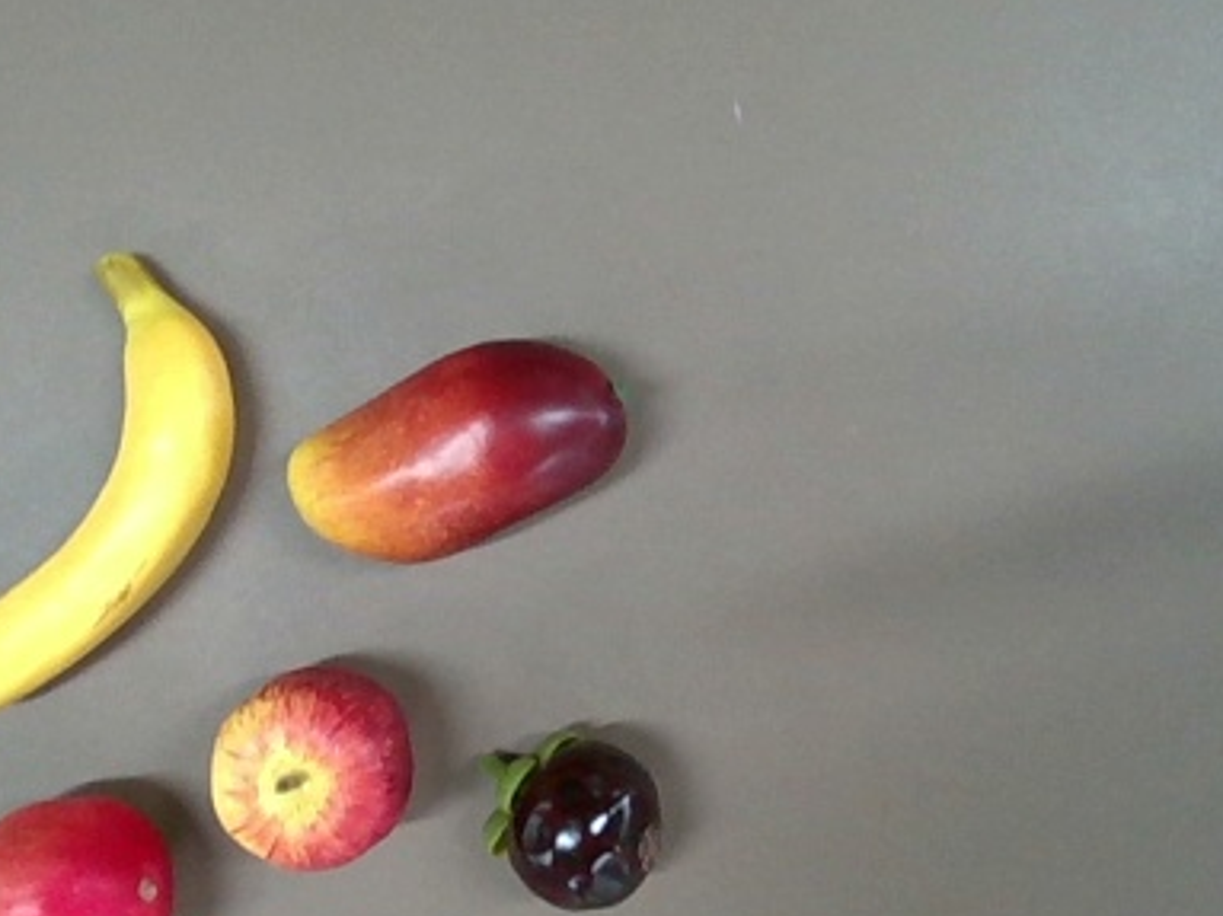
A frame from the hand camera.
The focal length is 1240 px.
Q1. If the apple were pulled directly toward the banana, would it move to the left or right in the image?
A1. Left

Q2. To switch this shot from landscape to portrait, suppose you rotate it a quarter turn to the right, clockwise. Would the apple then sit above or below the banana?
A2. Below

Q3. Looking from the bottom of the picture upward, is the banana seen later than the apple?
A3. Yes

